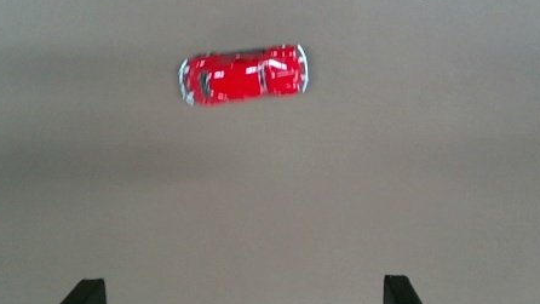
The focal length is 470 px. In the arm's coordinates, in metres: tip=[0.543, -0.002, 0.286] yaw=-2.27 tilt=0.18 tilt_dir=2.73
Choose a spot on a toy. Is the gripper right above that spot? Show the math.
Toy: pixel (245, 75)
Where the gripper would land: (249, 98)
Offset right in the image ≈ -0.003 m
Offset up in the image ≈ 0.021 m
Image right, in the arm's axes = (cos(yaw), sin(yaw)) = (cos(-2.27), sin(-2.27)) = (-0.644, -0.765)
Image up, in the arm's axes = (-sin(yaw), cos(yaw)) = (0.765, -0.644)
Move = offset right · image right + offset up · image up = -0.003 · (-0.644, -0.765) + 0.021 · (0.765, -0.644) = (0.018, -0.011) m
Goal = tip + move = (0.543, -0.002) + (0.018, -0.011) = (0.561, -0.013) m
Length of the move = √(0.018² + (-0.011)²) = 0.021 m
Lined up (within 0.02 m)? 0.021 ≥ 0.02, so no
